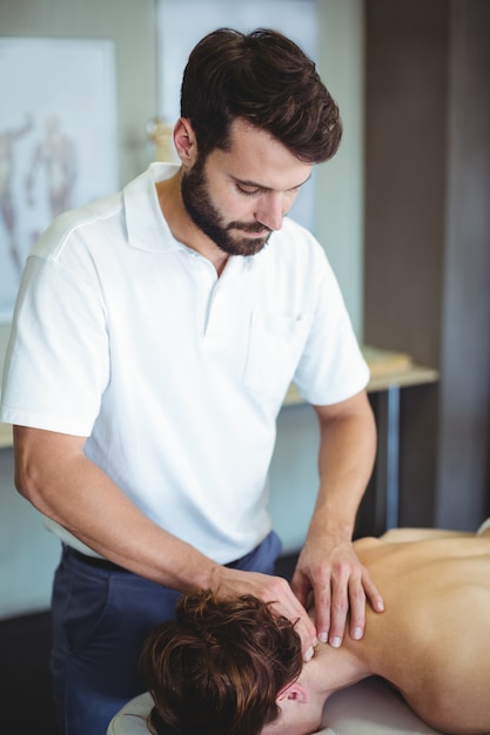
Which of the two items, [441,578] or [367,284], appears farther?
[367,284]

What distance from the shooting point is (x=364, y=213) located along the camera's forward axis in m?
3.61

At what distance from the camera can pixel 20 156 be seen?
2.87 m

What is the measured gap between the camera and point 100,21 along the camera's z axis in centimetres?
294

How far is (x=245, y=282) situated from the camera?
65.2 inches

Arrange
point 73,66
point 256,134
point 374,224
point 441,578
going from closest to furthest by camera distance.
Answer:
point 256,134 < point 441,578 < point 73,66 < point 374,224

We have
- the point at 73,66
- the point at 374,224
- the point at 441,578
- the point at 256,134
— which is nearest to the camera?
the point at 256,134

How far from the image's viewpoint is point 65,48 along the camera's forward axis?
2867 millimetres

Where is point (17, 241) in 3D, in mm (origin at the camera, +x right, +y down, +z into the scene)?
(-754, -418, 2938)

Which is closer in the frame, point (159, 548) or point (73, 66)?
point (159, 548)

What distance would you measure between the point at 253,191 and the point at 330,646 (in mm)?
794

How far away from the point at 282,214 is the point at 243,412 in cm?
41

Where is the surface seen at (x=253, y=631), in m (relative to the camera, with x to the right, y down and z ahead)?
(0.01, 0.41, 1.38)

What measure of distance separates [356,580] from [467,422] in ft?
6.65

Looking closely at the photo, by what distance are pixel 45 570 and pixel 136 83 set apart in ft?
5.83

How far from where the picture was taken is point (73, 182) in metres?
2.99

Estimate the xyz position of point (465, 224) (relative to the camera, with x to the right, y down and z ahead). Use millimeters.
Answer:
(812, -525, 3268)

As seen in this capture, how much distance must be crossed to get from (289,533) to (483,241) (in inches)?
56.5

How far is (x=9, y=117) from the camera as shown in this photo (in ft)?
9.25

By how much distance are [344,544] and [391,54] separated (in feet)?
7.63

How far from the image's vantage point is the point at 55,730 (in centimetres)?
259

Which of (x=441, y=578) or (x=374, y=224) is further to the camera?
(x=374, y=224)

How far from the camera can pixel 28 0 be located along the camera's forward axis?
2801mm
